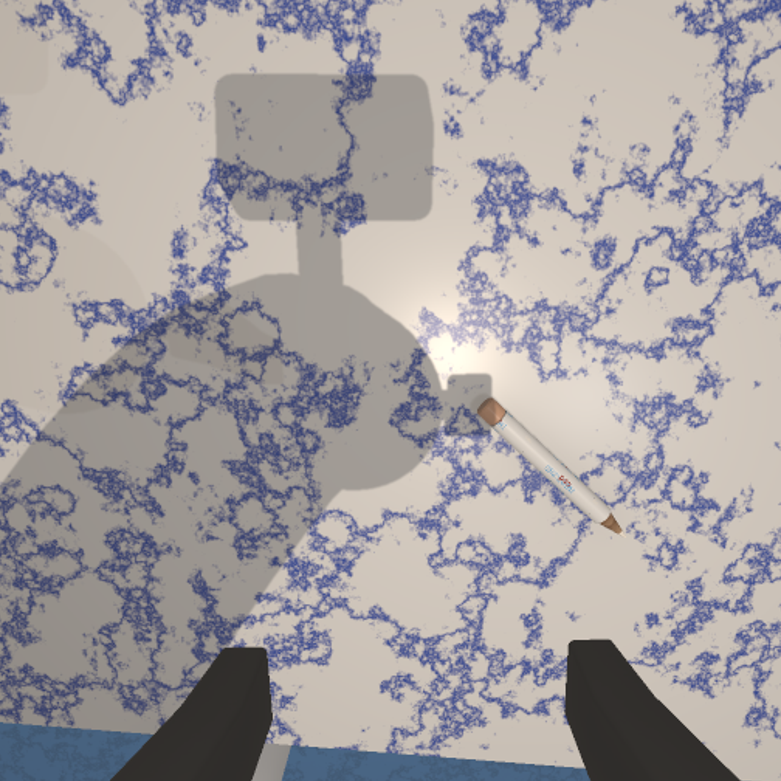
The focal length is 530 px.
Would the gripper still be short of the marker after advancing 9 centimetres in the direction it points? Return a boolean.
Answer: True
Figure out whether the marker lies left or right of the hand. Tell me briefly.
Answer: right
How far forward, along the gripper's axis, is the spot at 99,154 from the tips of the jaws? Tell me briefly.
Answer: 20.7 centimetres more.
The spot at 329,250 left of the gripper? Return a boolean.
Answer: True
